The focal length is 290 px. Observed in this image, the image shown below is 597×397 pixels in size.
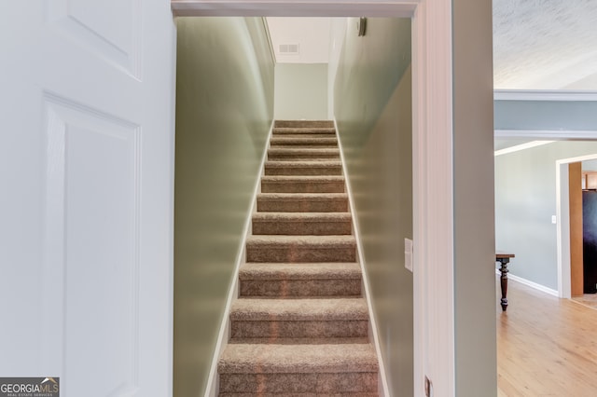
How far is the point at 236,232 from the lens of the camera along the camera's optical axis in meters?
2.07

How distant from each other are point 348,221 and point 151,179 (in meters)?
2.03

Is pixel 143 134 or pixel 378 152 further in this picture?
pixel 378 152

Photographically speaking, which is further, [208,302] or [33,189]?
[208,302]

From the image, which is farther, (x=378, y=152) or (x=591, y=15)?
(x=591, y=15)

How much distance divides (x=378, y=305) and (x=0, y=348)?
4.96 feet

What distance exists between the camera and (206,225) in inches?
56.3

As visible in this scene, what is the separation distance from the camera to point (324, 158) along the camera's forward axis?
3.51m

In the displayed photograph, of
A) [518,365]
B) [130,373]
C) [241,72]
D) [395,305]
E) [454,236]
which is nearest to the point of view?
[130,373]

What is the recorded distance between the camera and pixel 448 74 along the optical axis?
77cm

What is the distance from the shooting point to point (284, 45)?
5258 mm

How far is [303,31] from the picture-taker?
4.90 metres

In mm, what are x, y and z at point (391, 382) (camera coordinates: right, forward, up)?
(427, 1347, -848)

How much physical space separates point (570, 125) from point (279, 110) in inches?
172

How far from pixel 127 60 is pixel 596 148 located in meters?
5.91

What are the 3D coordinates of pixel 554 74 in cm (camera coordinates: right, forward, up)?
(312, 356, 152)

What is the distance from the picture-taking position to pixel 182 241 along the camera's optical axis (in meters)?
1.13

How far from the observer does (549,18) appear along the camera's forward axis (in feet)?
7.92

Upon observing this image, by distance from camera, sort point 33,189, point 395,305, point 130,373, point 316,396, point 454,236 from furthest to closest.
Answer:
1. point 316,396
2. point 395,305
3. point 454,236
4. point 130,373
5. point 33,189

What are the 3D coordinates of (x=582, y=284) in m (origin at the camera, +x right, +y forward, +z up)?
(4.65, 4.79, -1.41)

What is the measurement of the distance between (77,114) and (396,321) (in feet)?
4.11

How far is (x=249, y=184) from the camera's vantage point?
255 cm

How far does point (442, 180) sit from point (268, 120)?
3.24m
